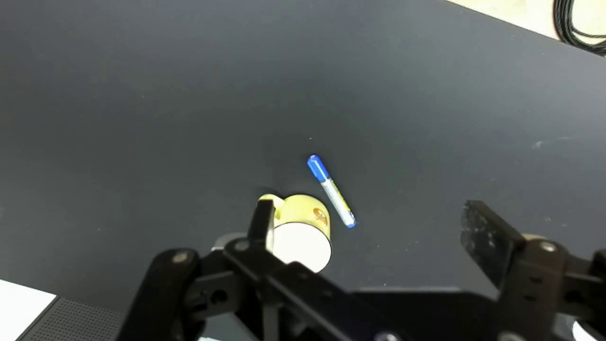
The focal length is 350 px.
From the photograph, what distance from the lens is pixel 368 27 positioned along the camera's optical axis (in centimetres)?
42.0

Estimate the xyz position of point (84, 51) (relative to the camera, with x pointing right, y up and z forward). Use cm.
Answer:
(-28.9, 15.9, 45.6)

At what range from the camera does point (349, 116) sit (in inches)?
18.54

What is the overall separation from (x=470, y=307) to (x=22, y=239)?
760 mm

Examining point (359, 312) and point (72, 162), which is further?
point (72, 162)

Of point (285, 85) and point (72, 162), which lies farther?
point (72, 162)

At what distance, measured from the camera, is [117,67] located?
463 millimetres

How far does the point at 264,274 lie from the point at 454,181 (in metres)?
0.467

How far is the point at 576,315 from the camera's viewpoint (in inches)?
4.54

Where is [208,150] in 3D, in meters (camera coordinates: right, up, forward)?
(-0.142, 0.032, 0.509)

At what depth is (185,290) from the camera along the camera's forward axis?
9.6 cm

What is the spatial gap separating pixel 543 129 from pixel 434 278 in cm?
28.6

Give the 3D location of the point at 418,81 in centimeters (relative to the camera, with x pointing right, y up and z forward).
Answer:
(14.5, 11.6, 44.4)

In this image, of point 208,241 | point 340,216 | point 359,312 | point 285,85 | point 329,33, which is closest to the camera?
point 359,312

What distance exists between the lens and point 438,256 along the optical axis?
1.858 feet

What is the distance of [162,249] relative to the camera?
1.976 feet

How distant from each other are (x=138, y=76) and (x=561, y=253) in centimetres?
49.3

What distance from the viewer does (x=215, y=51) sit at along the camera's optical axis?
44.5 cm

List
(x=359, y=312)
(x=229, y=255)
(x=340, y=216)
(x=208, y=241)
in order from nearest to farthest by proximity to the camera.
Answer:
(x=359, y=312) → (x=229, y=255) → (x=340, y=216) → (x=208, y=241)

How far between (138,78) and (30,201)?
12.05 inches

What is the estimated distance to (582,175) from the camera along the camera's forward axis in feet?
1.593

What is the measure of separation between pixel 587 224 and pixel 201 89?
595 millimetres

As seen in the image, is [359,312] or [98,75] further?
[98,75]
